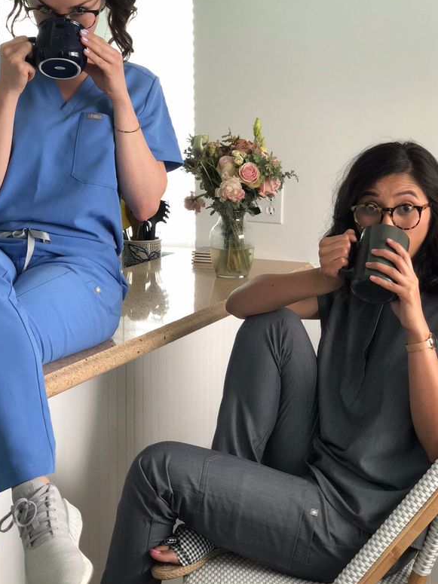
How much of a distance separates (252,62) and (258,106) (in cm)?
12

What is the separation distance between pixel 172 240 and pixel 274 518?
1.87 meters

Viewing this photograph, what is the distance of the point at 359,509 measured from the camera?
4.60 ft

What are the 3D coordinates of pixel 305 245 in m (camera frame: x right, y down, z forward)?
(0.23, -0.13, 2.40)

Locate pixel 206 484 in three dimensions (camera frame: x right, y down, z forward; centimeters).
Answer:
(-2, 30, 139)

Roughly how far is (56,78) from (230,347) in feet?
3.24

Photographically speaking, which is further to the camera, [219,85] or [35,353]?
[219,85]

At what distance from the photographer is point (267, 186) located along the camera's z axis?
2194mm

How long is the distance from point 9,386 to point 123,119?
1.94 feet

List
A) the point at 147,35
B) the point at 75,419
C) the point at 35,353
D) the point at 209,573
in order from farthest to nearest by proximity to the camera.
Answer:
the point at 147,35
the point at 75,419
the point at 209,573
the point at 35,353

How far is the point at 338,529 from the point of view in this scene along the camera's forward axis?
1396 mm

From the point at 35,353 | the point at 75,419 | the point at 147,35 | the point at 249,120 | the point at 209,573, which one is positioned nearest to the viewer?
the point at 35,353

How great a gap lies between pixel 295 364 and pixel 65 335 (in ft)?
1.34

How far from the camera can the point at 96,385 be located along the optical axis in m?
1.72

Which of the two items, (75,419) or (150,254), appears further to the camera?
(150,254)

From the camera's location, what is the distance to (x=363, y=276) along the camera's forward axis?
136 centimetres

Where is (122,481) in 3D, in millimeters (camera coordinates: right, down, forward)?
(-204, 400, 1896)

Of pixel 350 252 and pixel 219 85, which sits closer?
pixel 350 252

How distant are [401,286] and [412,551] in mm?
411

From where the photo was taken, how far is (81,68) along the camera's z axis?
1452mm

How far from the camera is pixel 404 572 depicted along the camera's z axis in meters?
1.40

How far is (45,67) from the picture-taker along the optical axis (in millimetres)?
1431

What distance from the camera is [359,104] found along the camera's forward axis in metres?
2.27
